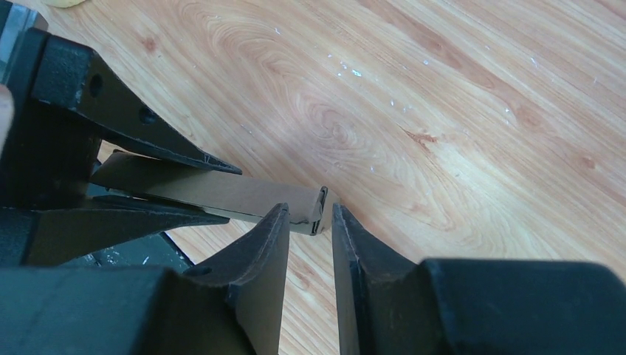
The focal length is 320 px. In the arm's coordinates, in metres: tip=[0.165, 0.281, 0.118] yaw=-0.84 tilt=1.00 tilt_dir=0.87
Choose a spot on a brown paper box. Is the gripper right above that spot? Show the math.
Brown paper box: at (235, 196)
Spot straight below the gripper: (299, 214)
Offset right in the picture ≈ -0.035 m
Offset up in the picture ≈ 0.009 m
Picture right, in the arm's axes = (cos(yaw), sin(yaw)) = (cos(-0.84), sin(-0.84)) = (0.667, -0.745)
Picture up, in the arm's axes = (-sin(yaw), cos(yaw)) = (0.745, 0.667)
Move = offset right × picture right + offset up × picture up = -0.035 × (0.667, -0.745) + 0.009 × (0.745, 0.667) = (-0.017, 0.032) m
Goal = tip + move = (0.165, 0.281) + (-0.017, 0.032) = (0.148, 0.313) m
Length of the move = √((-0.017)² + 0.032²) = 0.036 m
Lined up (within 0.02 m)? 0.036 ≥ 0.02, so no
